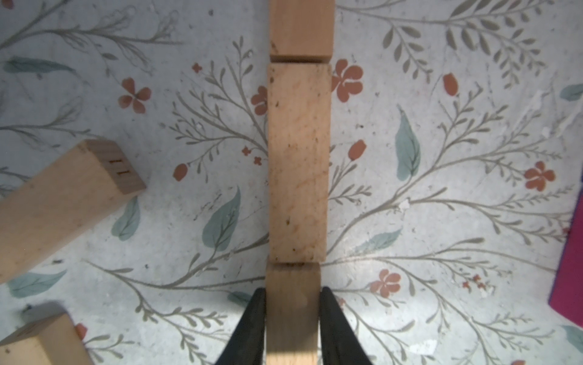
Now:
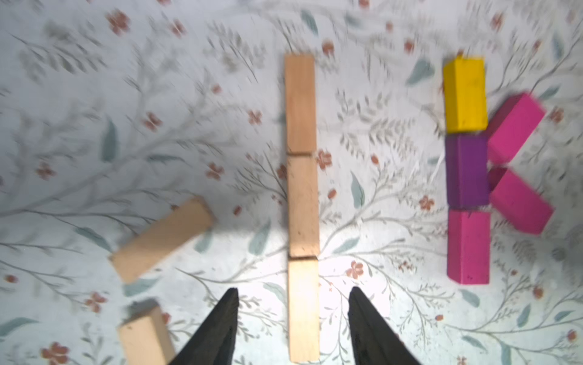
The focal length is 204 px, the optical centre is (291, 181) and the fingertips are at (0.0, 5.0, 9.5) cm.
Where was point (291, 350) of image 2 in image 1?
out of view
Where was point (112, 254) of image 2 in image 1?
out of view
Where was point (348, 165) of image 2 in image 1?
[395, 92]
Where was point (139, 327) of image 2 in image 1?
[21, 351]
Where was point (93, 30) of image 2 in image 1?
out of view
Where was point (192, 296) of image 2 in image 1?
[118, 303]
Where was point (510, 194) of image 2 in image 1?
out of view
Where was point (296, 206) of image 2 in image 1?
[283, 169]
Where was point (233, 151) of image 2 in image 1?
[167, 55]
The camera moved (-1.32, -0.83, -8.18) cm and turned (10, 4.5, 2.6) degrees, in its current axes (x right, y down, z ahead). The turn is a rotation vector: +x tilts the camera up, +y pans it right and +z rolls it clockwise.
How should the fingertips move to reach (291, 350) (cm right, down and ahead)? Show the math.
Same point in image 1: out of view, so can't triangulate
Estimated depth ≈ 16.1 cm
Right of the camera ≈ 0.0 cm
Down from the camera ≈ 12.4 cm
From the fingertips = (right, down, depth) - fingertips = (0.0, 12.4, 16.1) - (0.0, 5.0, 9.5) = (0.0, 7.4, 6.6) cm
If I closed now, would that point be between the fingertips? no
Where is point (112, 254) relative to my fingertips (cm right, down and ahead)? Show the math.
Same point in image 1: out of view, so can't triangulate
Estimated depth ≈ 14.9 cm
Right of the camera ≈ -13.1 cm
Down from the camera ≈ 5.0 cm
From the fingertips = (right, down, depth) - fingertips = (-13.1, 5.0, 14.9) - (0.0, 5.0, 9.5) = (-13.1, 0.0, 5.4) cm
If I closed now, would that point be between the fingertips? no
